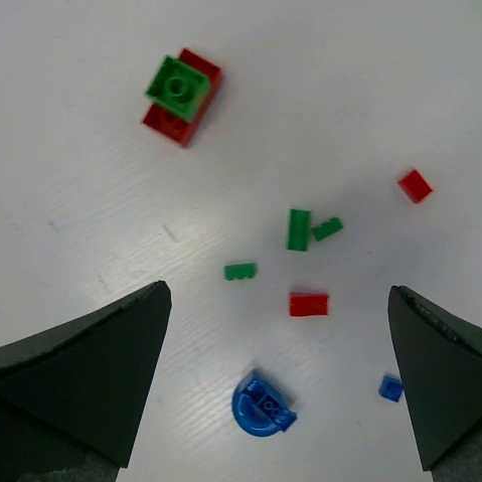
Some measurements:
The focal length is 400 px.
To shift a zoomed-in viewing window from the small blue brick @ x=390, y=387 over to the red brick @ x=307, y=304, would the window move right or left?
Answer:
left
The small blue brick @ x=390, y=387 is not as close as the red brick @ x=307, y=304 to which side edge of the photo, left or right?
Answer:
left
